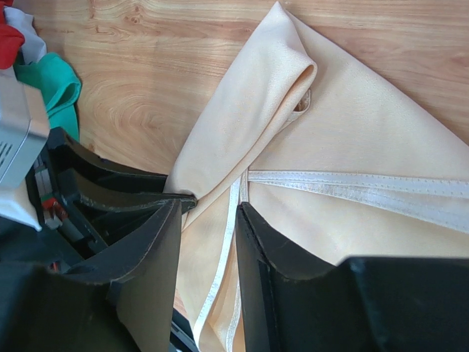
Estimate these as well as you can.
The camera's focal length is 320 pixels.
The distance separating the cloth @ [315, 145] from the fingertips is four inches.
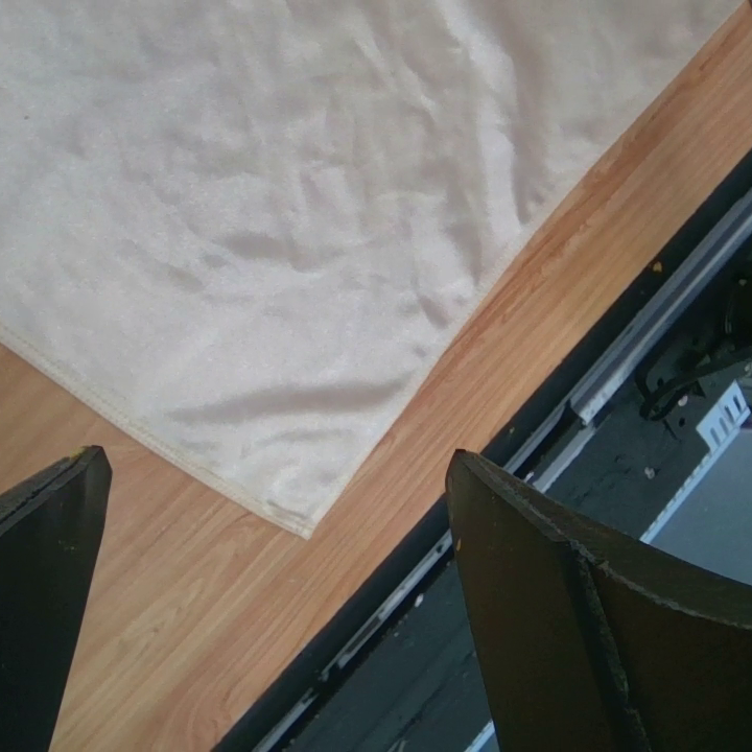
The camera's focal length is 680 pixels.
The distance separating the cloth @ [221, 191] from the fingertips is eight inches.
